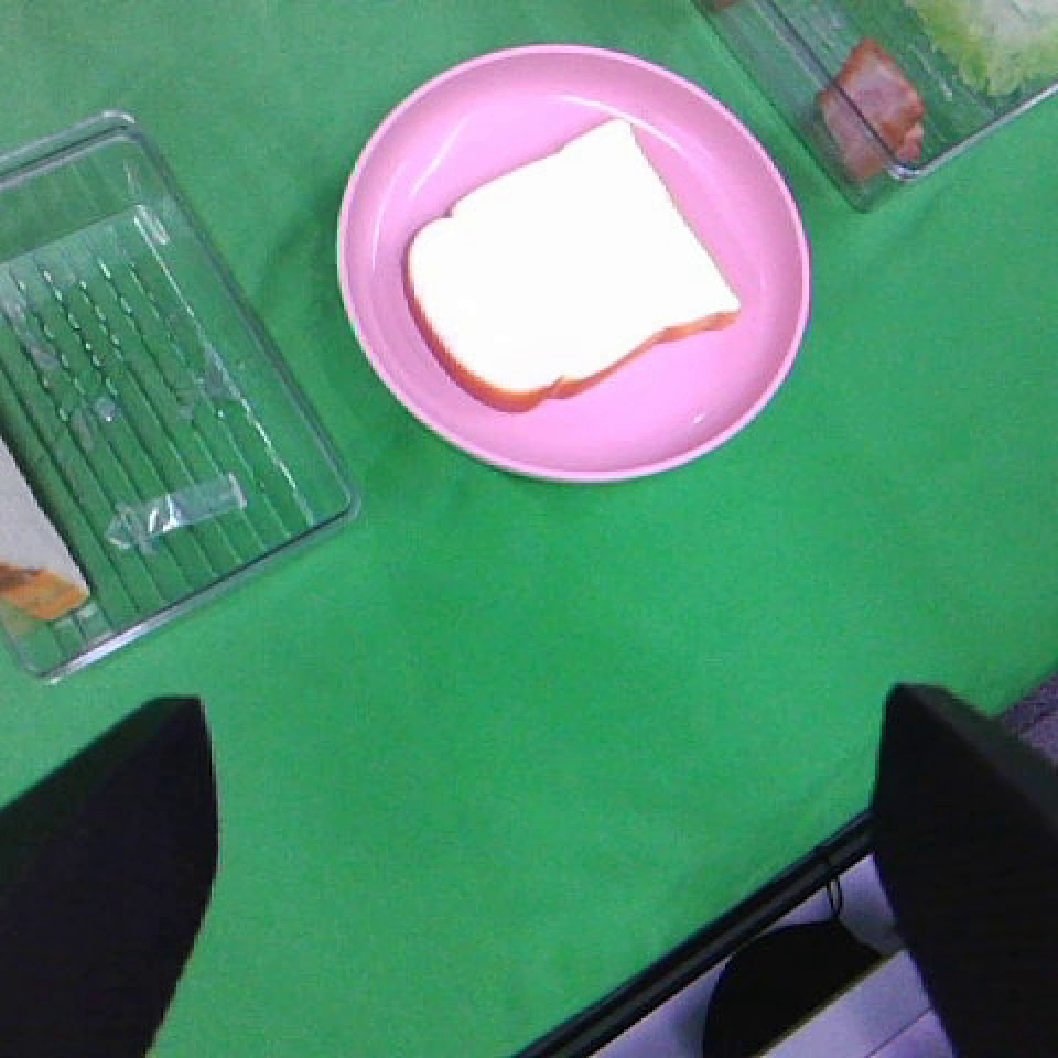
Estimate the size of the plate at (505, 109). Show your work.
True size ≈ 21.1 cm
Edge pixels: (338, 263), (807, 263)
Apparent size = 807 − 338 = 469 px
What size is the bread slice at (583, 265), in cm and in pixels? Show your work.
True size ≈ 13.2 cm
Edge pixels: (430, 345), (680, 215)
Apparent size = √((680 − 430)² + (345 − 215)²) = 282 px
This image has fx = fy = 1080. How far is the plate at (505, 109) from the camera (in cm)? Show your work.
Distance = focal length × true size / apparent size = 1080 × 21.1 / 469 = 48.6 cm
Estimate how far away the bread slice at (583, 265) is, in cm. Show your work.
Distance = focal length × true size / apparent size = 1080 × 13.2 / 282 = 50.6 cm
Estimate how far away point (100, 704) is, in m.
0.431
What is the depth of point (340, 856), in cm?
43.0
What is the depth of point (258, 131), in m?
0.505
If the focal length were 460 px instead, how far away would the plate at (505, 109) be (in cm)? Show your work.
Distance = focal length × true size / apparent size = 460 × 21.1 / 469 = 20.7 cm
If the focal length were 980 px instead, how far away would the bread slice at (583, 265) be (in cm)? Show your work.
Distance = focal length × true size / apparent size = 980 × 13.2 / 282 = 45.9 cm
